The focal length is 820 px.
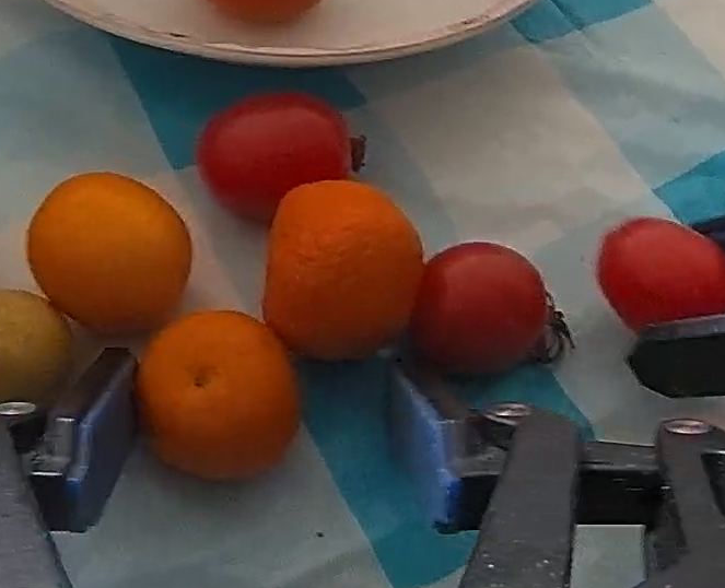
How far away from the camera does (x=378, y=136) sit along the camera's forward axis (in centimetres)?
21.0

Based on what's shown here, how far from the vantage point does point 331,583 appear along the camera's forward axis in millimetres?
157

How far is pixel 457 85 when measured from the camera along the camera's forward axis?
22.2 cm

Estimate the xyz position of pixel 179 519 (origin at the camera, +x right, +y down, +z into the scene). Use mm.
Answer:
(-36, 46, 158)

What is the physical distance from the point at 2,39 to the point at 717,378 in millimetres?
204

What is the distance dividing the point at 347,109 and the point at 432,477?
12.4cm

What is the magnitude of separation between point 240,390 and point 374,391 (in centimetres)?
3.8

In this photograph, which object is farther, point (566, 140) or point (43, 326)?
point (566, 140)

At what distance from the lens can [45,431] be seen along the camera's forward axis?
0.11 metres

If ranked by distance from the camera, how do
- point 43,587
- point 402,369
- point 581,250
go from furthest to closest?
point 581,250 > point 402,369 > point 43,587

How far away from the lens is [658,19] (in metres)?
0.25

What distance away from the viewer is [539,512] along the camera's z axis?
8.4cm

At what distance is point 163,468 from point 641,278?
0.11 m

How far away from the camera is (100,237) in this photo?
0.15 m

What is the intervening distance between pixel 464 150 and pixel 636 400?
78mm

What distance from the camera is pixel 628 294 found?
0.17 m

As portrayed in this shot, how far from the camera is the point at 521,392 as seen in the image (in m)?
0.18

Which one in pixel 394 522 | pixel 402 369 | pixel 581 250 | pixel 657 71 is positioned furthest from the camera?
pixel 657 71

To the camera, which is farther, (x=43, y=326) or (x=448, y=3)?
(x=448, y=3)

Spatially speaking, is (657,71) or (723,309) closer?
(723,309)

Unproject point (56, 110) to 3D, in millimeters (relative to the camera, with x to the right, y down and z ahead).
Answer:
(-80, -47, 200)

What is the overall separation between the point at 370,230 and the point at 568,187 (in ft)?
0.25

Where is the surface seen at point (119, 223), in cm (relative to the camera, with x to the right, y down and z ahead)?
(-4.8, -1.4, 15.7)
